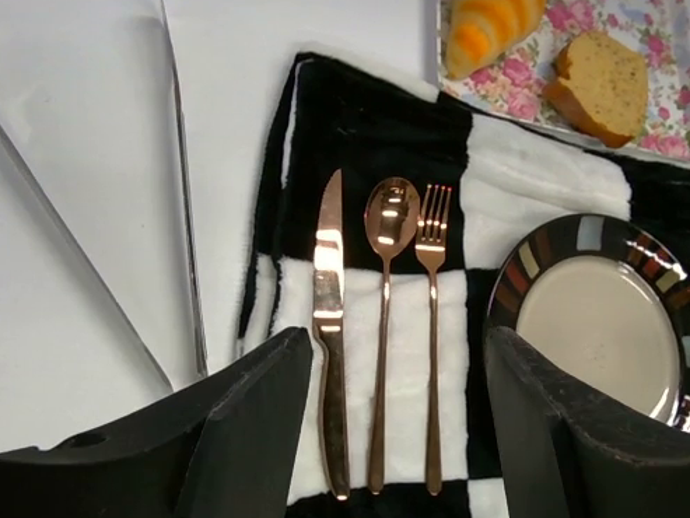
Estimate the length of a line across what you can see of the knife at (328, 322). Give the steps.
Actual span ≈ 19.5 cm
Edges: (325, 190), (333, 495)
Span in the image = √((333 - 325)² + (495 - 190)²) = 305 px
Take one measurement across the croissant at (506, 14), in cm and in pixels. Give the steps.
Actual span ≈ 7.7 cm
Edges: (450, 9), (539, 18)
Span in the image = √((539 - 450)² + (18 - 9)²) = 89 px
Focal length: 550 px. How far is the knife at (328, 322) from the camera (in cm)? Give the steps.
Depth = focal length · actual span / span in the image = 550 · 19.5 / 305 = 35.2 cm
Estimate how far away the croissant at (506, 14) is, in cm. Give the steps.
Depth = focal length · actual span / span in the image = 550 · 7.7 / 89 = 47.6 cm
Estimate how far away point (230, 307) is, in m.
0.339
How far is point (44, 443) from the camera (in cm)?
28.7
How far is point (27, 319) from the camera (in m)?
0.298
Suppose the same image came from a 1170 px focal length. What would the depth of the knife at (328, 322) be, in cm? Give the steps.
Depth = focal length · actual span / span in the image = 1170 · 19.5 / 305 = 74.8 cm
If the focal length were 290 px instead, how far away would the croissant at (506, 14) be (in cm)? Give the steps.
Depth = focal length · actual span / span in the image = 290 · 7.7 / 89 = 25.1 cm
